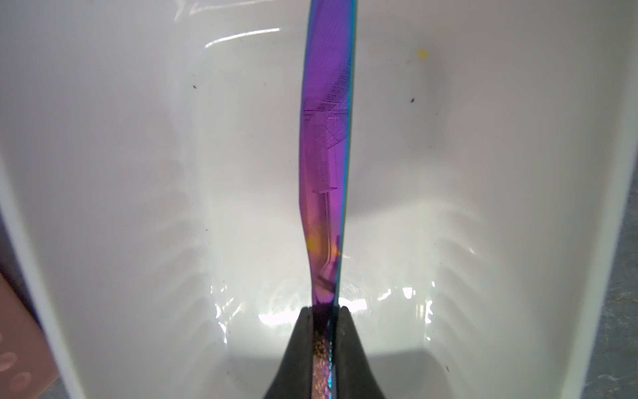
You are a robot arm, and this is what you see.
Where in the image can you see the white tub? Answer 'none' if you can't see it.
column 103, row 173
